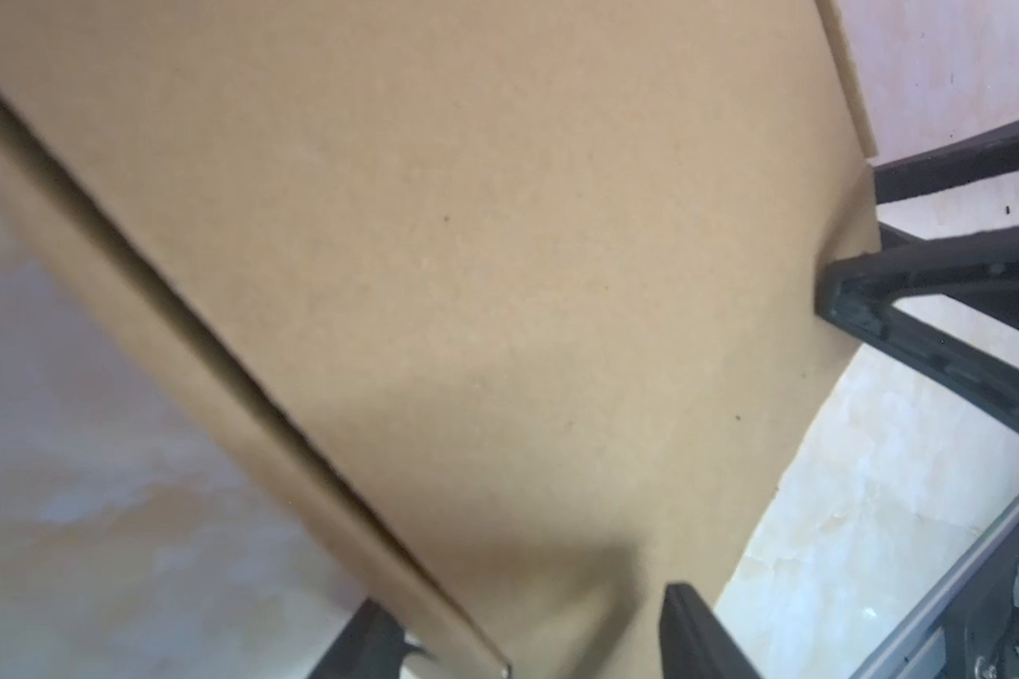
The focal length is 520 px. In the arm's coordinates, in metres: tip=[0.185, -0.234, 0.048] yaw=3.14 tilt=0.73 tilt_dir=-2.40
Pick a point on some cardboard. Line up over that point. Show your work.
Cardboard: pixel (412, 129)
Spot straight below the gripper: (526, 618)
Gap right in the image: about -0.027 m
Gap up in the image: about 0.073 m
Image right, in the arm's axes = (cos(yaw), sin(yaw)) = (cos(3.14), sin(3.14)) = (-1.000, 0.002)
Image up, in the arm's axes = (-sin(yaw), cos(yaw)) = (-0.002, -1.000)
Move = gap right * image right + gap up * image up = -0.027 * (-1.000, 0.002) + 0.073 * (-0.002, -1.000) = (0.027, -0.073) m
New position = tip + move = (0.185, -0.234) + (0.027, -0.073) = (0.212, -0.307) m
Length of the move = sqrt(0.027^2 + (-0.073)^2) = 0.078 m
Lined up to begin with (within 0.02 m)? 0.078 >= 0.02, so no
